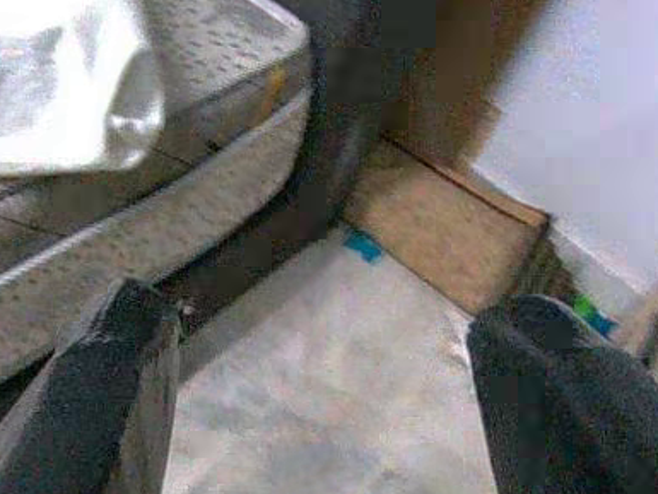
The camera is separated from the spot at 646,429 by 0.067 meters.
Measured from the camera, the spot at 161,224 sits behind the spot at 568,382 by 0.553 meters.
Looking through the camera, the spot at 67,414 is about 0.062 meters away.
Going straight from the spot at 67,414 to the spot at 646,429 covers 0.055 meters.
In this image, the depth of the spot at 221,24 is roughly 0.668 meters.
From the viewpoint of this photo, the spot at 628,402 is 0.070 meters away.
